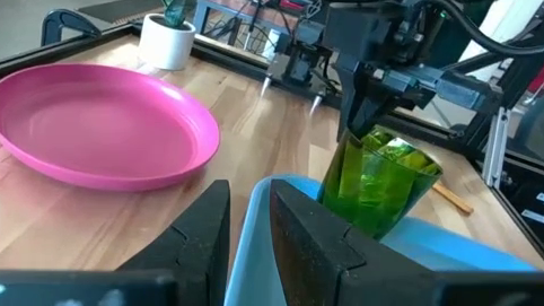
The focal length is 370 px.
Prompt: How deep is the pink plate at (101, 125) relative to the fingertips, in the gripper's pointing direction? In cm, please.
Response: 31.4 cm

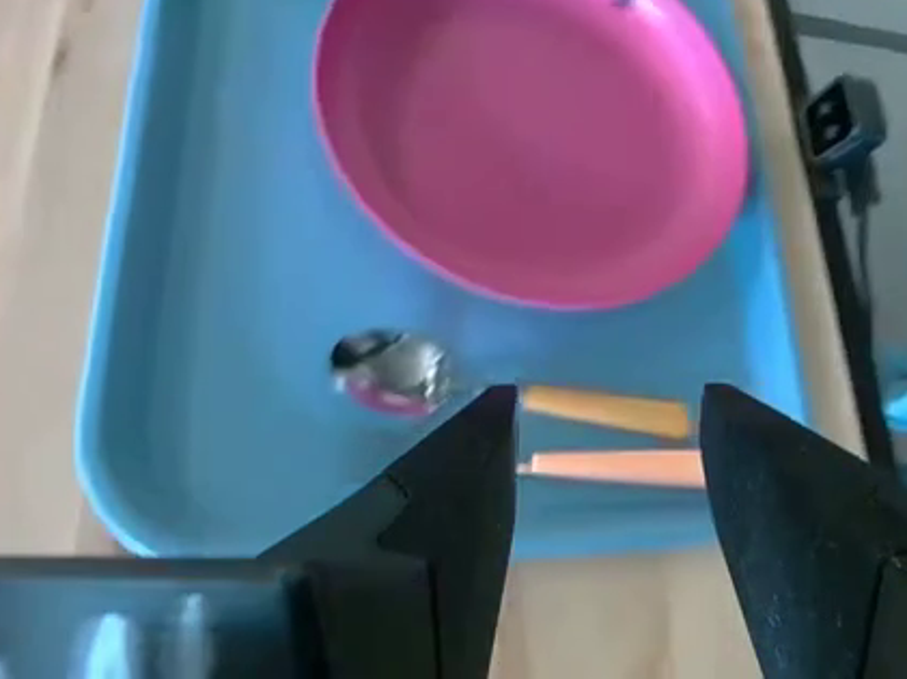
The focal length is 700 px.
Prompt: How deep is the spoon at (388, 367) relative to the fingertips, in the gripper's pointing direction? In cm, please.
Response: 20.6 cm

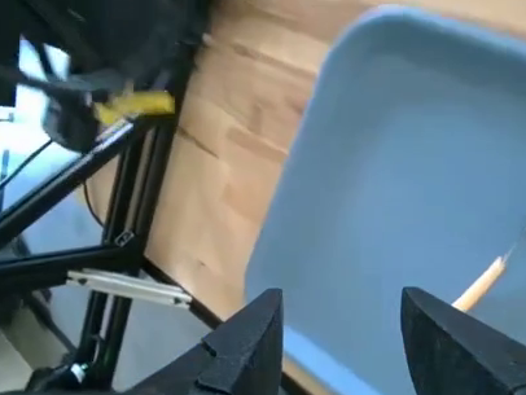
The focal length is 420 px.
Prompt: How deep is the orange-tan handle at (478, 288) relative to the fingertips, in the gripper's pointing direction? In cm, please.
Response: 22.5 cm

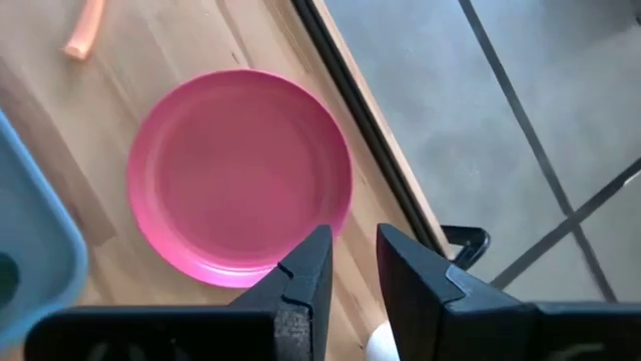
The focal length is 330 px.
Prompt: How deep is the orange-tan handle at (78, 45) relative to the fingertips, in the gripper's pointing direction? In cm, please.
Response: 28.8 cm

